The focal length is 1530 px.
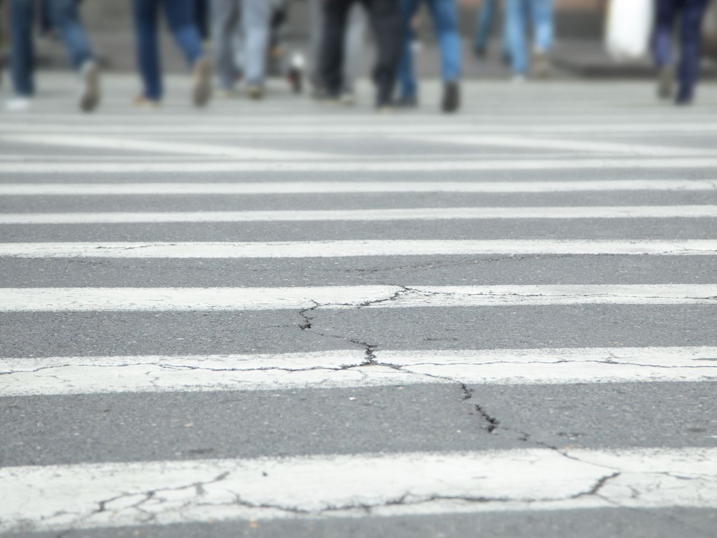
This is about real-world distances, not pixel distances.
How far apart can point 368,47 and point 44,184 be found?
42.8ft

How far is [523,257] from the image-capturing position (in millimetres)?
6510

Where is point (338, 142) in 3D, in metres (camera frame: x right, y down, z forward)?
(-0.14, -0.86, 10.44)

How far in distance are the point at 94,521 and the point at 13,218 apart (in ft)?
13.1

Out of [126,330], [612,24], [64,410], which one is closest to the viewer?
[64,410]

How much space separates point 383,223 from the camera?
7.27m

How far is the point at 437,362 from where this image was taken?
4905 mm

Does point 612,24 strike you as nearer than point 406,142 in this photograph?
No

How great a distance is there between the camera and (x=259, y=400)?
4.52 meters

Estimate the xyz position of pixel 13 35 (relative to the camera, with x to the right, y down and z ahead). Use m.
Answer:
(-2.78, -1.88, 12.50)

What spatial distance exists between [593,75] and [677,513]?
1449cm

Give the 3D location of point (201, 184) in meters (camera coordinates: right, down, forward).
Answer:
(-0.87, -0.47, 8.49)

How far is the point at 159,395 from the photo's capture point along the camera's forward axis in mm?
4569

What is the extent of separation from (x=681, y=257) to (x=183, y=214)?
8.10ft

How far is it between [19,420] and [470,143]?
6357 millimetres

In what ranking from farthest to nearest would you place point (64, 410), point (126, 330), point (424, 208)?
point (424, 208)
point (126, 330)
point (64, 410)

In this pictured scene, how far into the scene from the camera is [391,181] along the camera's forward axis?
8585 millimetres

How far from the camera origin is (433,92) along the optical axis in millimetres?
14867

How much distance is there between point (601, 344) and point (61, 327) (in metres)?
1.86

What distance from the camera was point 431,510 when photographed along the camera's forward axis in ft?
11.9

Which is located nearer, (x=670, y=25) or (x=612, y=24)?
(x=670, y=25)

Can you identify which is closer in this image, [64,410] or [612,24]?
[64,410]

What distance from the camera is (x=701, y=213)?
755 centimetres
